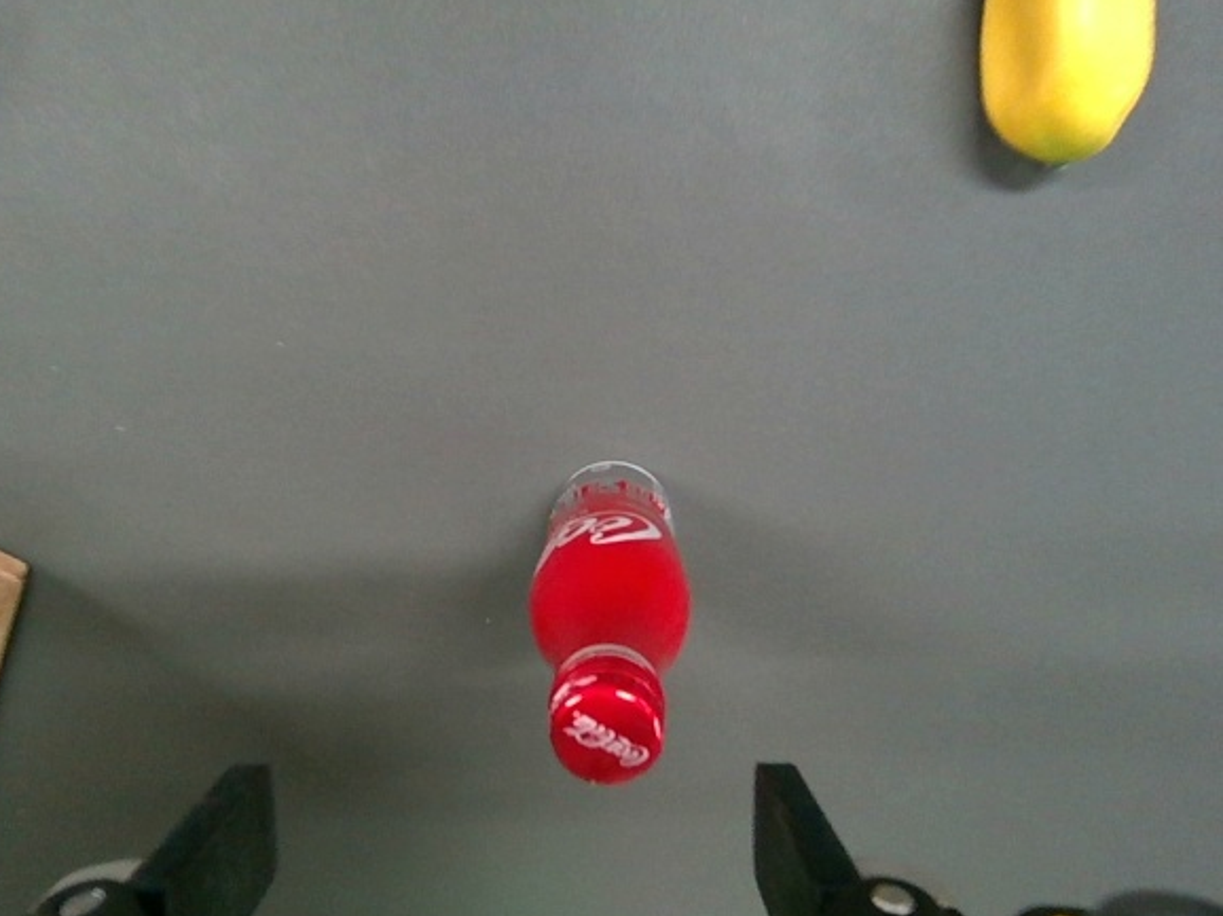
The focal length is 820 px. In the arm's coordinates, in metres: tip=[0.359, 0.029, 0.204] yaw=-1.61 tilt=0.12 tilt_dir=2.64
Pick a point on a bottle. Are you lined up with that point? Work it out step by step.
Bottle: at (608, 618)
Going straight down, the gripper lands at: (534, 633)
Gap right in the picture ≈ 0.020 m
Gap up in the picture ≈ 0.008 m
Picture right, in the arm's axes = (cos(yaw), sin(yaw)) = (cos(-1.61), sin(-1.61)) = (-0.039, -0.999)
Picture up, in the arm's axes = (-sin(yaw), cos(yaw)) = (0.999, -0.039)
Move = gap right × picture right + gap up × picture up = 0.020 × (-0.039, -0.999) + 0.008 × (0.999, -0.039) = (0.007, -0.020) m
Goal = tip + move = (0.359, 0.029) + (0.007, -0.020) = (0.366, 0.009) m
Distance to move = √(0.007² + (-0.020)²) = 0.021 m
Lined up (within 0.02 m)? 0.021 ≥ 0.02, so no
